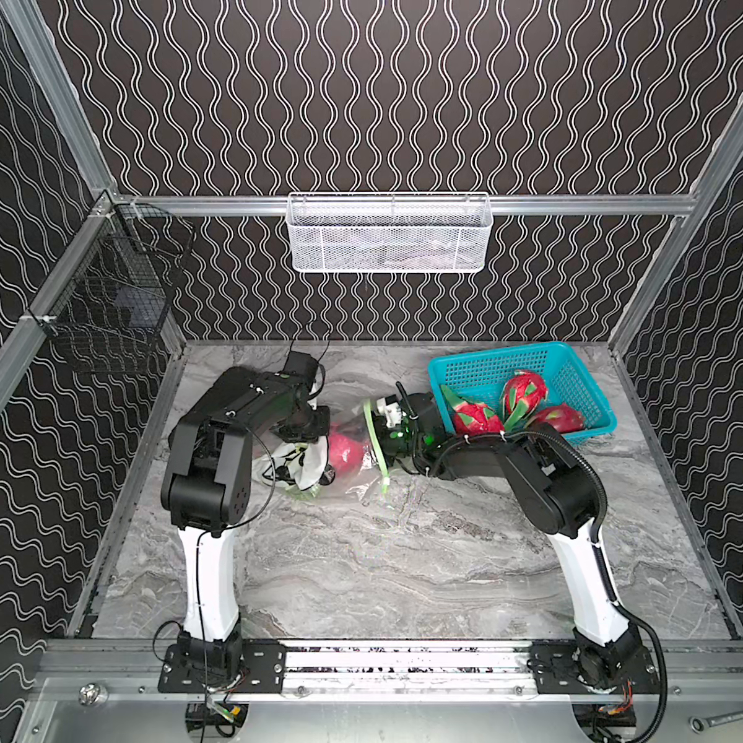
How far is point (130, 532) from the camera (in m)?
0.912
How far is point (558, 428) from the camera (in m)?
0.978
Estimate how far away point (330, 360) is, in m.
1.201
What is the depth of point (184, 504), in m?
0.561
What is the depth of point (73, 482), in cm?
85.3
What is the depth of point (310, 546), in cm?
89.6
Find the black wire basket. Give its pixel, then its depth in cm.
(119, 295), 92.7 cm
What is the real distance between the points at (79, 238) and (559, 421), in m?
1.003
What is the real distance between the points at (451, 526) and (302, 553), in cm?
29.6
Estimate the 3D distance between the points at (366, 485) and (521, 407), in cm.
39.4
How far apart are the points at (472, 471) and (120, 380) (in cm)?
78.3
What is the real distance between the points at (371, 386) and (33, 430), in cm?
67.8
